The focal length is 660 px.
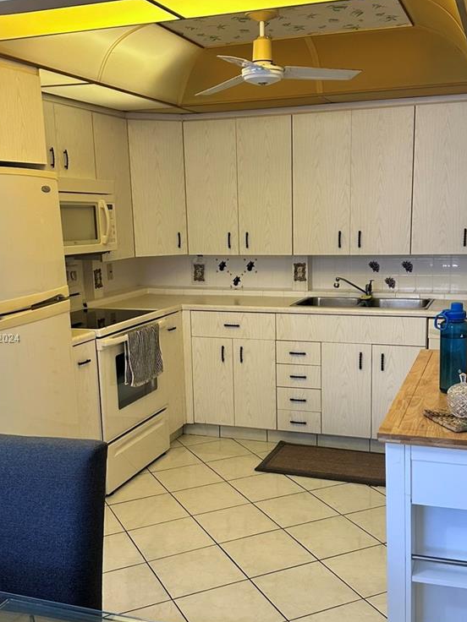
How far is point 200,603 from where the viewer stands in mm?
2699

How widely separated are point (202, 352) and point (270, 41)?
7.50ft

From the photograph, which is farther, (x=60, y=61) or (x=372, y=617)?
(x=60, y=61)

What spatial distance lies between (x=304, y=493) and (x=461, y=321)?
1920mm

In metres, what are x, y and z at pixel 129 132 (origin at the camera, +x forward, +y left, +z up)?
(4.72, 0.73, 1.25)

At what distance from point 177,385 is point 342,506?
1.55 metres

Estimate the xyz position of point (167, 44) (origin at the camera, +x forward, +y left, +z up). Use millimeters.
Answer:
(3792, 367, 1495)

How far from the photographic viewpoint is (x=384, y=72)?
398cm

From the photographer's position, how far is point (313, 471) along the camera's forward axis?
4.05m

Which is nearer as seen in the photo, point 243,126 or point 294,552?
point 294,552

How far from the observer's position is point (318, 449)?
4450 mm

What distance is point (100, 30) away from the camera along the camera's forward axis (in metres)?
3.25

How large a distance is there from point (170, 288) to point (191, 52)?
1.87 meters

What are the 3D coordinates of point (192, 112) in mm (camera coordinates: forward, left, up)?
(4710, 286, 1387)

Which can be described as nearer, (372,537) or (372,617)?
(372,617)

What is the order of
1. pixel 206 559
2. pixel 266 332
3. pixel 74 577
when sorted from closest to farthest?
pixel 74 577 → pixel 206 559 → pixel 266 332

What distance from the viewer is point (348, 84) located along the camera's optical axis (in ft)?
13.4

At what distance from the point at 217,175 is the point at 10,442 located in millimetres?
3309

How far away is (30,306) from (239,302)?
6.15 feet

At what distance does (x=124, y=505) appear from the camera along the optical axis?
12.1 ft

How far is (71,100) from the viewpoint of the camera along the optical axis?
4056mm

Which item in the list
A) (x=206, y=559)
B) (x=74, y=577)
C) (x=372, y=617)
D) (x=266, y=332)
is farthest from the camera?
(x=266, y=332)

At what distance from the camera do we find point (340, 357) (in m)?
4.29
